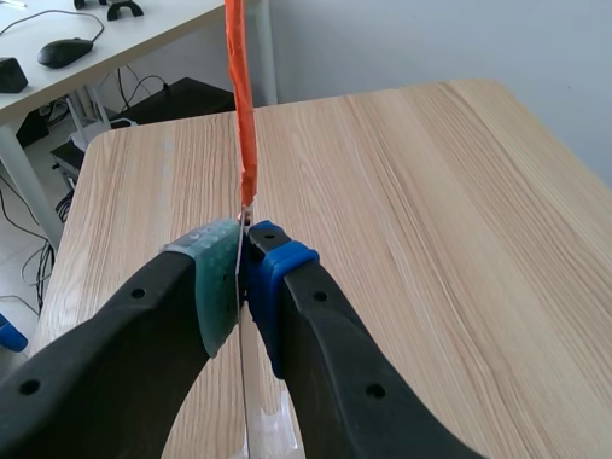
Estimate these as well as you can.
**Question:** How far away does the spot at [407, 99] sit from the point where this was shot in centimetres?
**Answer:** Around 68.3 cm.

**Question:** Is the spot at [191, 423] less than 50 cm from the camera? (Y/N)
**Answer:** Y.

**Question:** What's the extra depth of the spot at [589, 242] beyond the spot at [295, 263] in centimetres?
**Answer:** About 37.3 cm.

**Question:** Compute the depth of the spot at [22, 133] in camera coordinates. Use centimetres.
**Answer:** About 198.8 cm.

